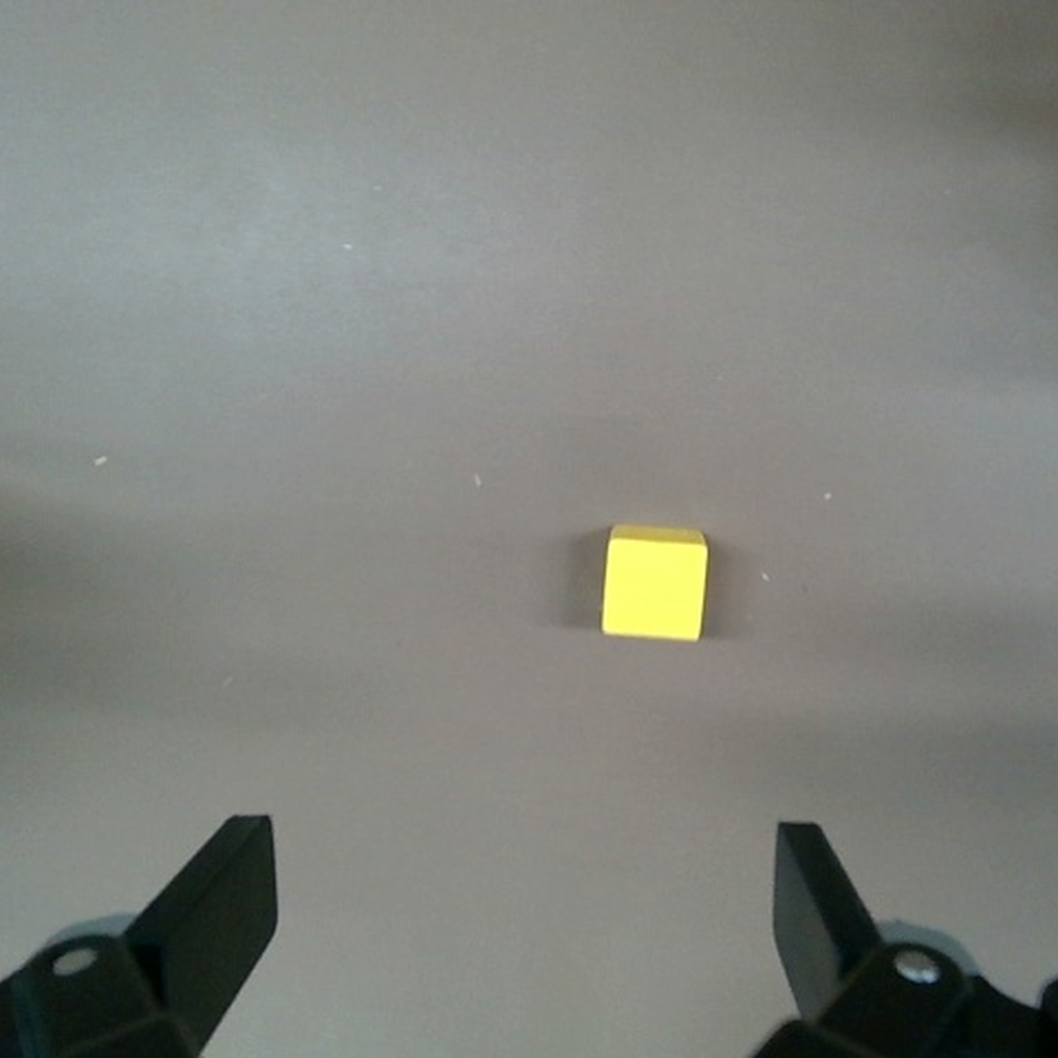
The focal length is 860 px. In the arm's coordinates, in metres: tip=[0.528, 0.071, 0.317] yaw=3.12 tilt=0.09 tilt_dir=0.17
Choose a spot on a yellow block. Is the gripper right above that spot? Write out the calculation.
Yellow block: at (655, 578)
Where the gripper would land: (608, 583)
Gap right in the image: about 0.023 m
Gap up in the image: about 0.002 m
Image right, in the arm's axes = (cos(yaw), sin(yaw)) = (cos(3.12), sin(3.12)) = (-1.000, 0.022)
Image up, in the arm's axes = (-sin(yaw), cos(yaw)) = (-0.022, -1.000)
Move = gap right * image right + gap up * image up = 0.023 * (-1.000, 0.022) + 0.002 * (-0.022, -1.000) = (-0.023, -0.001) m
Goal = tip + move = (0.528, 0.071) + (-0.023, -0.001) = (0.505, 0.070) m
Distance to move = sqrt((-0.023)^2 + (-0.001)^2) = 0.023 m
Lined up (within 0.02 m)? 0.023 >= 0.02, so no
